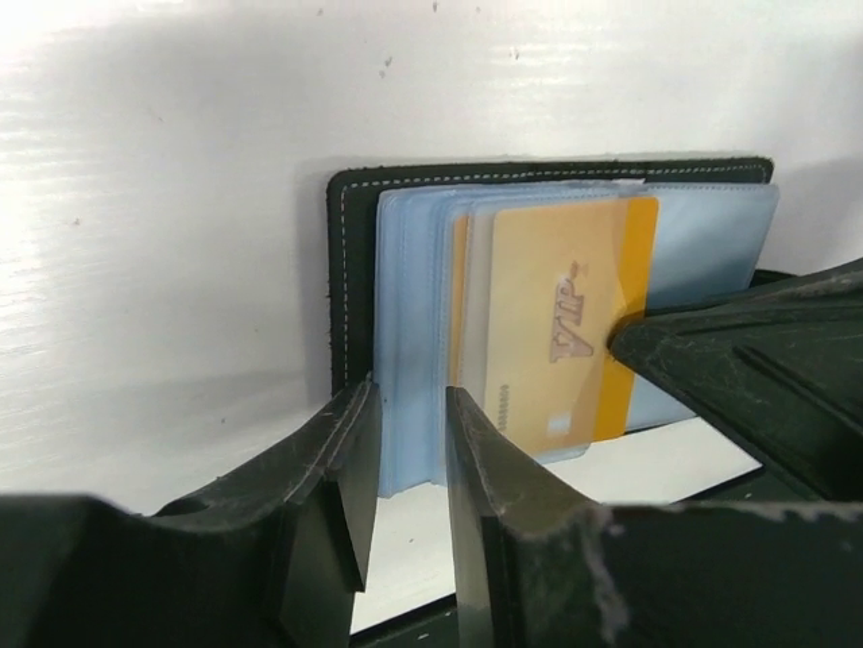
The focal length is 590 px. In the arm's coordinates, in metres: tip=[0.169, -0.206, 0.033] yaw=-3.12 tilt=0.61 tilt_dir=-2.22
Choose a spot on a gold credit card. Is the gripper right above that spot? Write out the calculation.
Gold credit card: at (561, 300)
Going straight down, the gripper lands at: (391, 370)
Error right in the image ≈ 0.053 m
Error up in the image ≈ 0.013 m
Image right, in the arm's axes = (cos(yaw), sin(yaw)) = (cos(-3.12), sin(-3.12)) = (-1.000, -0.022)
Image up, in the arm's axes = (-sin(yaw), cos(yaw)) = (0.022, -1.000)
Move = error right * image right + error up * image up = 0.053 * (-1.000, -0.022) + 0.013 * (0.022, -1.000) = (-0.053, -0.014) m
New position = tip + move = (0.169, -0.206) + (-0.053, -0.014) = (0.116, -0.220) m
Distance to move = sqrt((-0.053)^2 + (-0.014)^2) = 0.055 m
Lined up (within 0.02 m)? 0.055 >= 0.02, so no
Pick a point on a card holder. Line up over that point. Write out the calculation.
Card holder: at (355, 189)
Going straight down, the gripper lands at: (391, 370)
Error right in the image ≈ -0.007 m
Error up in the image ≈ 0.049 m
Image right, in the arm's axes = (cos(yaw), sin(yaw)) = (cos(-3.12), sin(-3.12)) = (-1.000, -0.022)
Image up, in the arm's axes = (-sin(yaw), cos(yaw)) = (0.022, -1.000)
Move = error right * image right + error up * image up = -0.007 * (-1.000, -0.022) + 0.049 * (0.022, -1.000) = (0.008, -0.049) m
New position = tip + move = (0.169, -0.206) + (0.008, -0.049) = (0.177, -0.255) m
Distance to move = sqrt(0.008^2 + (-0.049)^2) = 0.050 m
Lined up to begin with (within 0.02 m)? 0.050 >= 0.02, so no
